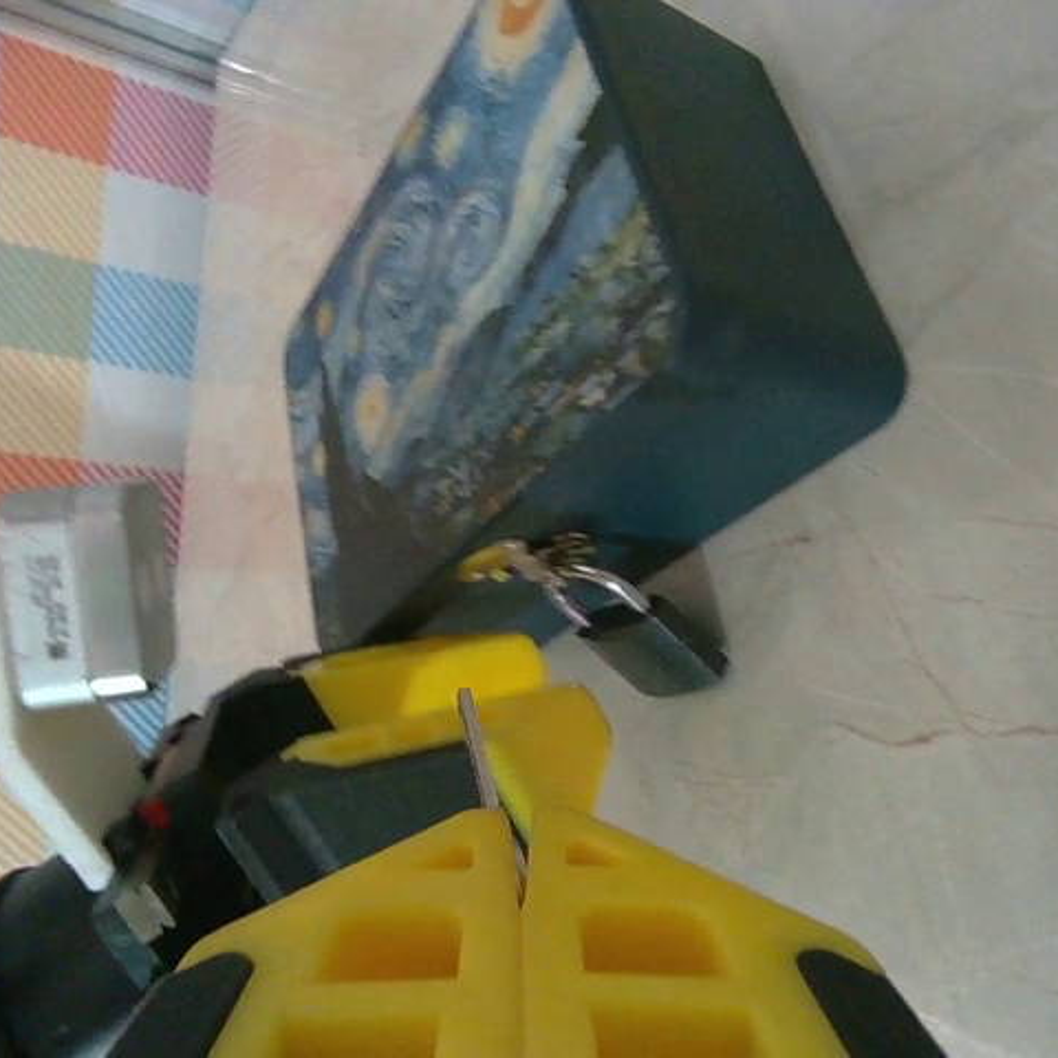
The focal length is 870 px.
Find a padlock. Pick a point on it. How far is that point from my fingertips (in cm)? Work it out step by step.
Where the fingertips would meet: pixel (519, 858), depth ≈ 9.3 cm
Padlock: pixel (644, 638), depth ≈ 22.1 cm
Forward = object depth − fingertip depth = 22.1 − 9.3 = 12.8 cm
Right of the fingertips ≈ 3.4 cm
Down from the fingertips ≈ -0.8 cm
Distance = √(forward² + right² + down²) = √(12.8² + 3.4² + (-0.8)²) = 13.3 cm
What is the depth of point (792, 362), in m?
0.168
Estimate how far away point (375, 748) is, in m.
0.160
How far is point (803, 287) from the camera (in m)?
0.178
